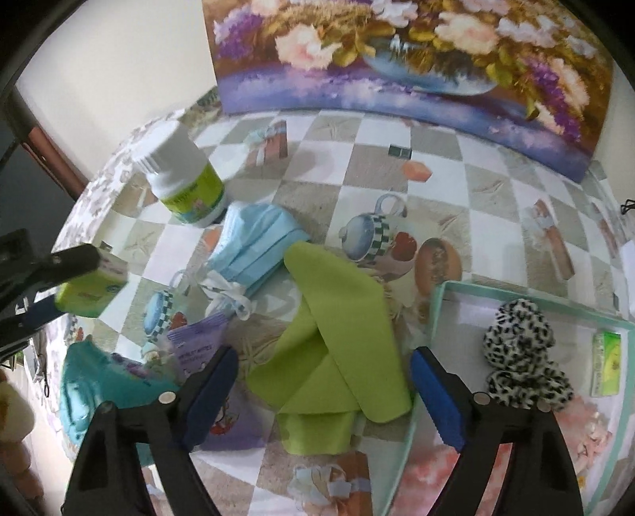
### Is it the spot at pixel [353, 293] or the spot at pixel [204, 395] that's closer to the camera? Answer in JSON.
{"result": "spot at pixel [204, 395]"}

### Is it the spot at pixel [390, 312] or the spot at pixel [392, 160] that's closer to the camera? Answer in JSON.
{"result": "spot at pixel [390, 312]"}

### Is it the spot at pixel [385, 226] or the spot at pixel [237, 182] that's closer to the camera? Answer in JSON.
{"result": "spot at pixel [385, 226]"}

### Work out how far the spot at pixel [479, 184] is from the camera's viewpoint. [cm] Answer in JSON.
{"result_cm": 20.3}

